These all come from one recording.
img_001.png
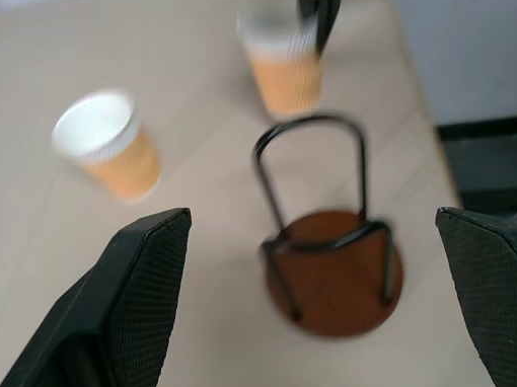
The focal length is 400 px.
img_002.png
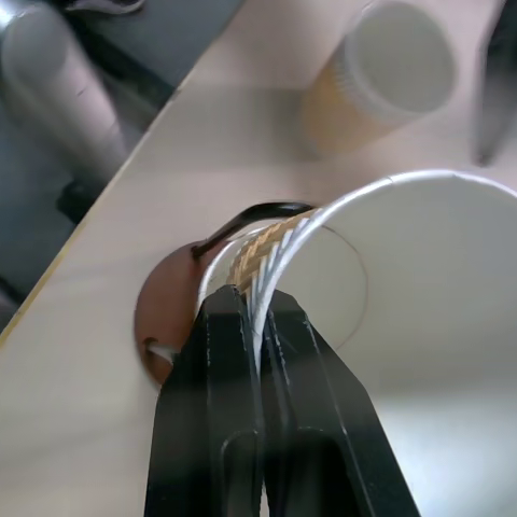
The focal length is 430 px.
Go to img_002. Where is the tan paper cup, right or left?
Right
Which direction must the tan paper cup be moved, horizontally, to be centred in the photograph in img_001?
Right
